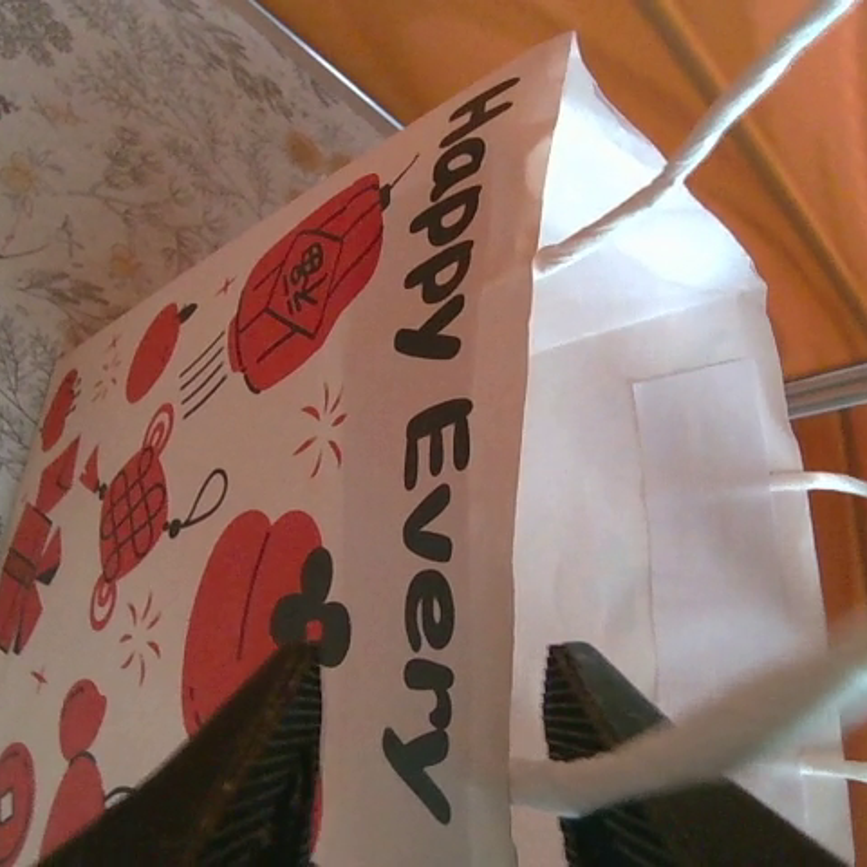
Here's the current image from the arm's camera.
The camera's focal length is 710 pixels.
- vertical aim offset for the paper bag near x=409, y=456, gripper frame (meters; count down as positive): -0.015
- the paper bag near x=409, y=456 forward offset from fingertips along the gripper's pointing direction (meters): 0.034
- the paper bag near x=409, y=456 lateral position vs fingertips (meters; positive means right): -0.005
